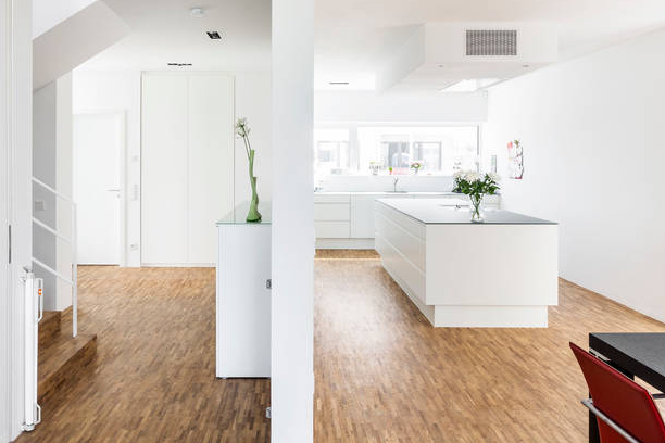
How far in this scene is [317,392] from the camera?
3872 mm

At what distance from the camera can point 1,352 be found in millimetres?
2902

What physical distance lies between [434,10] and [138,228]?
15.8 feet

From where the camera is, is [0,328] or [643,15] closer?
[0,328]

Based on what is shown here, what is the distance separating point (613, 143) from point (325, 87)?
4.51 metres

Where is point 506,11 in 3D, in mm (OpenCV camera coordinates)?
(1418, -1722, 4871)

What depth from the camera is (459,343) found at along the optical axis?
4921 millimetres

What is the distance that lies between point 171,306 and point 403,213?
2.49 metres

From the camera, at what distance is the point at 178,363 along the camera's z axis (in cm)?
429

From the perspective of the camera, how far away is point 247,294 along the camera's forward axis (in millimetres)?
3940

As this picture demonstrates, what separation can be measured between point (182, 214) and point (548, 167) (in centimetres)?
473

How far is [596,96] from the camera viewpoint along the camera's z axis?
661 centimetres

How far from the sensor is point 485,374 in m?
4.23

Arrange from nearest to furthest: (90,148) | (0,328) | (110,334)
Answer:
(0,328) → (110,334) → (90,148)

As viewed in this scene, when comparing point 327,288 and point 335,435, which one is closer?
point 335,435

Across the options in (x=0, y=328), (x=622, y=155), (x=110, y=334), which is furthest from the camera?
(x=622, y=155)

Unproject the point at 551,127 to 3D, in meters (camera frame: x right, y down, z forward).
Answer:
(2.73, -1.20, 7.67)

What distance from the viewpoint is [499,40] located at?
534 centimetres

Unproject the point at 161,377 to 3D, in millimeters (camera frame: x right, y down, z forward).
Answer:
(-1135, 1019, 4016)

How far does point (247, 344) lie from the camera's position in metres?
4.00

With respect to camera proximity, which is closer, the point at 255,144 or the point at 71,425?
the point at 71,425

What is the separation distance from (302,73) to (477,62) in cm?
306

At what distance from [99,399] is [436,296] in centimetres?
286
